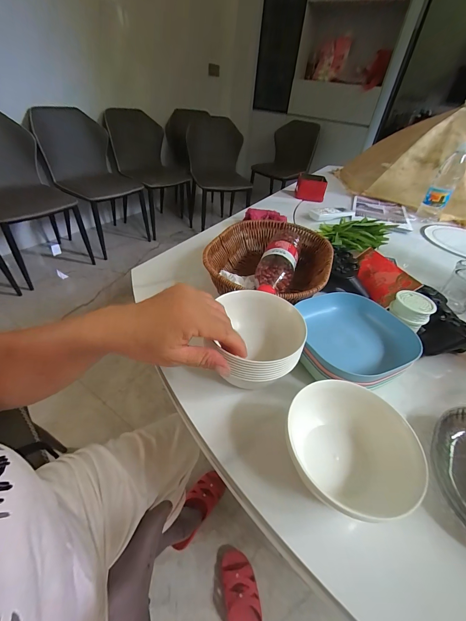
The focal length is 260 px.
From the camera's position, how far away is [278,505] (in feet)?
0.76

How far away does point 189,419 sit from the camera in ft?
0.94

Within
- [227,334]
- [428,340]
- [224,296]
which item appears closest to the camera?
[227,334]

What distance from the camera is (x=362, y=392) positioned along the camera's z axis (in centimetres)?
26.3

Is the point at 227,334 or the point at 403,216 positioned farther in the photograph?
the point at 403,216

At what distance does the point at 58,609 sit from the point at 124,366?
1104 millimetres

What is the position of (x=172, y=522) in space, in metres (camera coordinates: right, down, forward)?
(-0.156, 0.542, 0.676)

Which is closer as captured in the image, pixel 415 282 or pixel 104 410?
pixel 415 282

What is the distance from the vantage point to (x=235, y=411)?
0.974 feet

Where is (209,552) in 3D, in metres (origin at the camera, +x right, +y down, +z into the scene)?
(-0.068, 0.703, 0.766)

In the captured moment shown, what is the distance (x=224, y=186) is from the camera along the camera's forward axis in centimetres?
229.6

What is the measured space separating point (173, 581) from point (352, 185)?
161.0cm

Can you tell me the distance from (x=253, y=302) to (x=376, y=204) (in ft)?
2.82

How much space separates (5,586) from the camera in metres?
0.17

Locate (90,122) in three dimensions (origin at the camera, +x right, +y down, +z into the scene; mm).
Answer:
(-1139, -1506, 2114)

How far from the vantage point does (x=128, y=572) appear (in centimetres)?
38.4

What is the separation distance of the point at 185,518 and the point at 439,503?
0.76m

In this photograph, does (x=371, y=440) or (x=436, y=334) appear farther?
(x=436, y=334)

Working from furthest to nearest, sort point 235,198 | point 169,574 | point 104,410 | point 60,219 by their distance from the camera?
point 235,198 → point 60,219 → point 104,410 → point 169,574

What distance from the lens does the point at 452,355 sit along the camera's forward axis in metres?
0.40

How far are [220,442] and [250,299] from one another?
0.541ft

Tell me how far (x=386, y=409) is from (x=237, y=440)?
0.492 feet

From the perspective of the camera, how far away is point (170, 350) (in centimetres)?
22.5
